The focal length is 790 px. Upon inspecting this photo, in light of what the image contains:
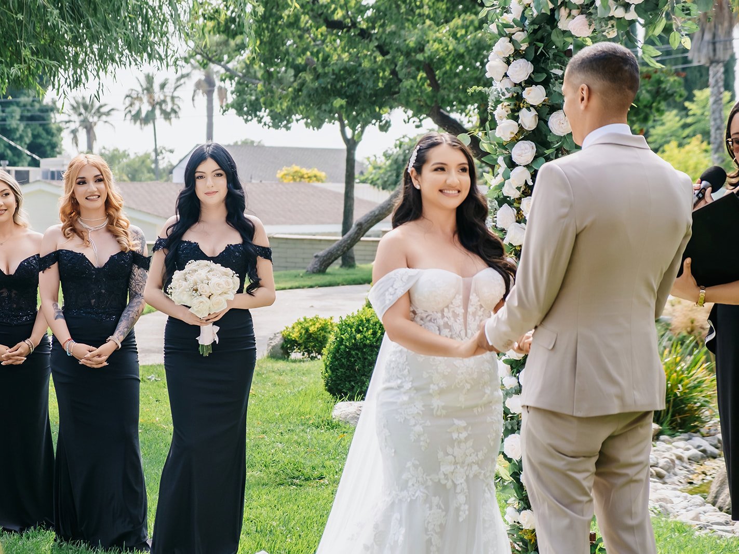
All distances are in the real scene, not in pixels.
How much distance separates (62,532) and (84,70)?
16.9ft

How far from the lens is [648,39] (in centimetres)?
403

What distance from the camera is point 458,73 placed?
1520 cm

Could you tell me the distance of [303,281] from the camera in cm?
2499

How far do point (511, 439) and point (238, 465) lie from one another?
186 centimetres

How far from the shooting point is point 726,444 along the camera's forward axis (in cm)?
421

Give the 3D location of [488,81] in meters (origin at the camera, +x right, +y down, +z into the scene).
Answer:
(2.49, -4.08, 16.45)

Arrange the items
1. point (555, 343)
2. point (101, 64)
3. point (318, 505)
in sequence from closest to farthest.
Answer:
point (555, 343)
point (318, 505)
point (101, 64)

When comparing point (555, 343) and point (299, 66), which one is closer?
point (555, 343)

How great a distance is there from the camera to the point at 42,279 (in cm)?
532

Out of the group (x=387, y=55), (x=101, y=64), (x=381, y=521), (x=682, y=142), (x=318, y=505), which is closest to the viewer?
(x=381, y=521)

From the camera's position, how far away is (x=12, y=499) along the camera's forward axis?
5683 millimetres

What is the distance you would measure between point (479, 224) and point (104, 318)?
2.69 metres

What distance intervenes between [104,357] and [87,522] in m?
1.13

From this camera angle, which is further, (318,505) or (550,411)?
(318,505)

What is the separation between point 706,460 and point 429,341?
210 inches

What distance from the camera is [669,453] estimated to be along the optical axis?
7.77 m

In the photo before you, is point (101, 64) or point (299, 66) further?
point (299, 66)

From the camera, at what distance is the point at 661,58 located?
41.9 metres

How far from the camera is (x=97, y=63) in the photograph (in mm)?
8440

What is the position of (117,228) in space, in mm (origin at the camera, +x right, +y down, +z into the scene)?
(-1755, -337, 5446)

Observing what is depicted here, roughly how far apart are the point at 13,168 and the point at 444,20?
3426 centimetres

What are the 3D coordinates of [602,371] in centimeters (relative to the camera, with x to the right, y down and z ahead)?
(92, 37, 311)
